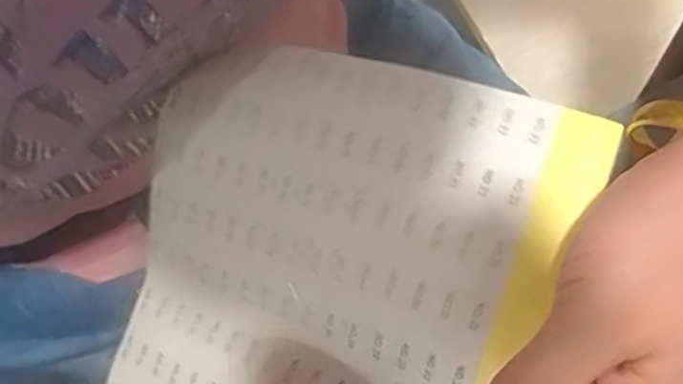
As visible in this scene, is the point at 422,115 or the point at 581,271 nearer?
the point at 581,271

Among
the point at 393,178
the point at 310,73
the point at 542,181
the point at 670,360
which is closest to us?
the point at 670,360

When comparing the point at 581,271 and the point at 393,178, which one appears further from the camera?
the point at 393,178

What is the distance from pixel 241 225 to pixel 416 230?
0.234ft

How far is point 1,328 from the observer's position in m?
0.392

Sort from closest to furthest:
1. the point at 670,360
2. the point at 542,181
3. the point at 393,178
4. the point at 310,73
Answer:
1. the point at 670,360
2. the point at 542,181
3. the point at 393,178
4. the point at 310,73

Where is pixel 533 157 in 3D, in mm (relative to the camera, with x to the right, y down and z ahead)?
(59, -11, 218)

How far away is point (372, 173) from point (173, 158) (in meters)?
0.087

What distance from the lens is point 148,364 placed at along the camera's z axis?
0.290m

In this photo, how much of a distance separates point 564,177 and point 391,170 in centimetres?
5.6

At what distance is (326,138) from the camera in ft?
0.827

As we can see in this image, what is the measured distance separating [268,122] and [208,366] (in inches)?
3.56

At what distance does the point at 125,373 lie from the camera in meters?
0.296

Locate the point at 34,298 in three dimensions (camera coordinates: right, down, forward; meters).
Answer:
(-0.141, 0.051, 0.370)

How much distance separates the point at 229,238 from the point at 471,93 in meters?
0.103

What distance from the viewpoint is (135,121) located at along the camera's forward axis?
0.941 feet

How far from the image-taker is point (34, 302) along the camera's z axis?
14.64 inches

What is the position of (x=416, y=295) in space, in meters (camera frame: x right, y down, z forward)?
(0.024, 0.032, 0.226)

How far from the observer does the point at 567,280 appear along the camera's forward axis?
18.0 cm

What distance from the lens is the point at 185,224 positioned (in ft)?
0.940

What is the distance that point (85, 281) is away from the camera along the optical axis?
1.189 ft

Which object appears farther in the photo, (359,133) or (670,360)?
(359,133)
